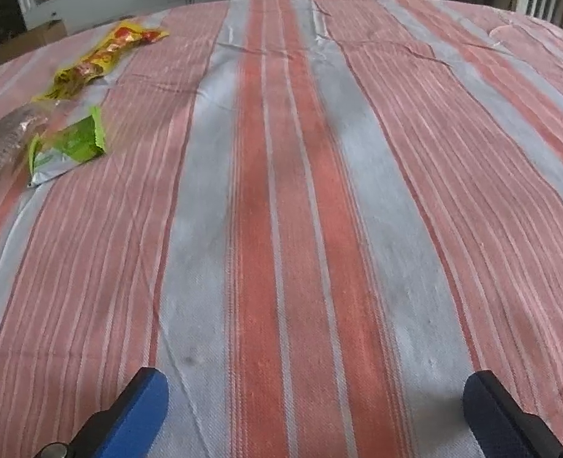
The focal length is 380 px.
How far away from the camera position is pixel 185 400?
0.327 feet

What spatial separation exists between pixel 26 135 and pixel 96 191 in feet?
0.314

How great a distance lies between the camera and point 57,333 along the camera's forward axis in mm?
118

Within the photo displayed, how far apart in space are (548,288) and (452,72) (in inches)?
7.49

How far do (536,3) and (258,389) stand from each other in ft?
7.615

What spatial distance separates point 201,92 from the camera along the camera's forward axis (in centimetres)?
22.9

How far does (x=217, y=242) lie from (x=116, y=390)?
65 mm

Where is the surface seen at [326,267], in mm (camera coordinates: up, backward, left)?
(-13, -129, -16)

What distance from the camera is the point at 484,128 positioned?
0.622ft

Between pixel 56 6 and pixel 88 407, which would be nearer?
pixel 88 407

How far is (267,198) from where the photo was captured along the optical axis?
6.09 inches

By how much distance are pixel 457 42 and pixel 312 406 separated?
34.0 centimetres

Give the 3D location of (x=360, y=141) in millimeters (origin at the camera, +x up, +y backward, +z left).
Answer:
(44, -180, -38)

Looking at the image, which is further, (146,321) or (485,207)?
(485,207)

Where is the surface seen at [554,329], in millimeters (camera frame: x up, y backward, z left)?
(-34, -104, -97)

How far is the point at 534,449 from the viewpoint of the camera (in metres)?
0.054

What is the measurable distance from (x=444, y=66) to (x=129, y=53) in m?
0.276

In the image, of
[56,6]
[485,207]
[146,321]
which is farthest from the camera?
[56,6]

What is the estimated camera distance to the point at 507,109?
20.7 cm

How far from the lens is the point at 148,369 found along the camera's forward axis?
97 mm

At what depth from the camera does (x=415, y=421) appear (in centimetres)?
9.1

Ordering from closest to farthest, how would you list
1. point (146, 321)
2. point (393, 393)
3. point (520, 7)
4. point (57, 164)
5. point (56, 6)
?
point (393, 393), point (146, 321), point (57, 164), point (520, 7), point (56, 6)
